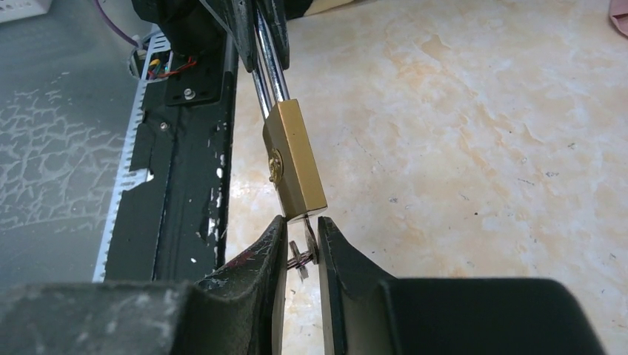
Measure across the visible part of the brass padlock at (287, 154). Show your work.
Physical size ≈ 4.5 cm
Edge pixels: (274, 106), (305, 215)
Apparent size = √((305 − 274)² + (215 − 106)²) = 113 px
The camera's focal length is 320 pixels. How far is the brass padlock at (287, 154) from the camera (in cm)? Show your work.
Distance = focal length × physical size ÷ apparent size = 320 × 4.5 ÷ 113 = 12.7 cm
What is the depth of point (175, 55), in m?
0.42
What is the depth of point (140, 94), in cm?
41.1
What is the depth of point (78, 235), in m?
0.34
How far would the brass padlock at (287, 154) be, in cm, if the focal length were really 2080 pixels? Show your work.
Distance = focal length × physical size ÷ apparent size = 2080 × 4.5 ÷ 113 = 82.8 cm
